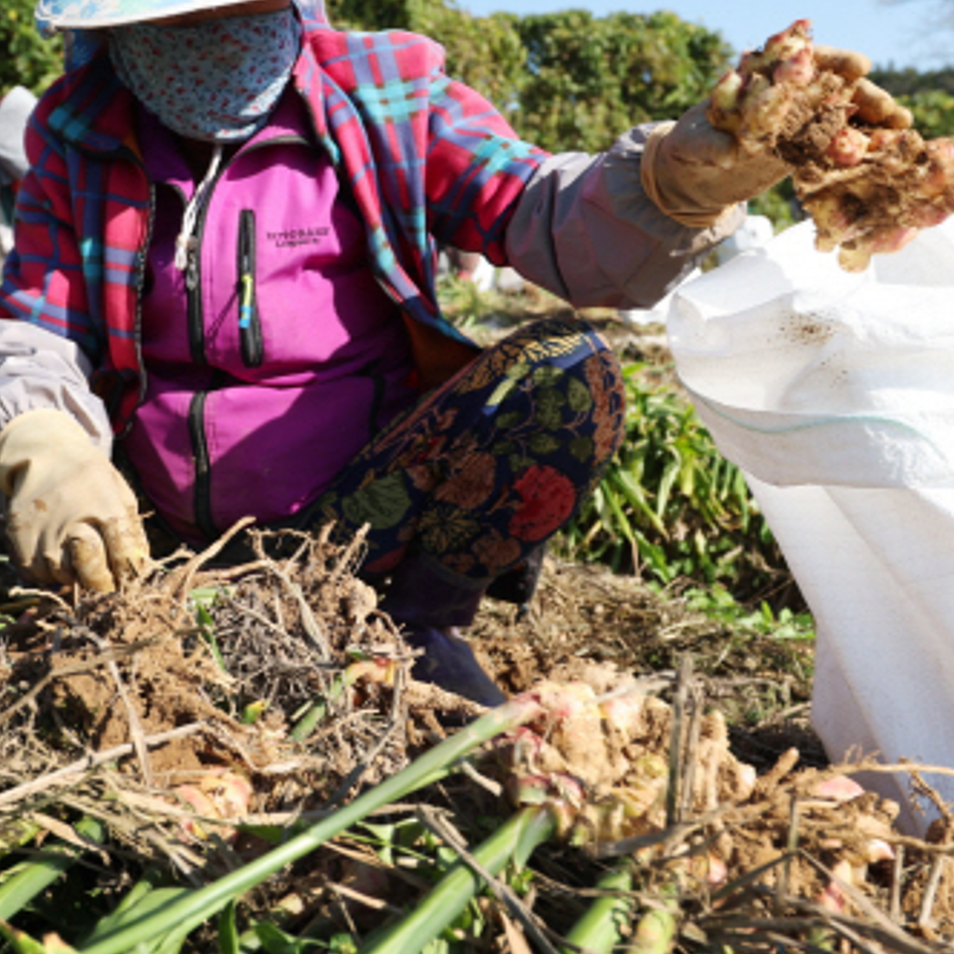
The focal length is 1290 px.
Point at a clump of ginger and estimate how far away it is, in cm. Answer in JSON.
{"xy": [843, 147], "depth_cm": 100.0}
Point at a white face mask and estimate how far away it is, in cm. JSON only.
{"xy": [208, 70], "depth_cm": 128.3}
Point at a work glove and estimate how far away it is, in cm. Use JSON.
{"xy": [734, 162], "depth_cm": 105.1}
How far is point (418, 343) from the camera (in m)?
1.42
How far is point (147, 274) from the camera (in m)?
1.38
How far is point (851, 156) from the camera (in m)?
1.00
